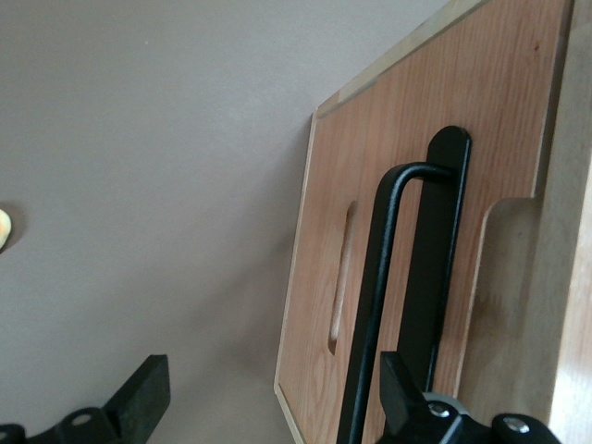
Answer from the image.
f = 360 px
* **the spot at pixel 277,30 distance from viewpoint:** 395 millimeters
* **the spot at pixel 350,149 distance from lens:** 294 millimeters
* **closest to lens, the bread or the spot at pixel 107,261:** not visible
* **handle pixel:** 375,305
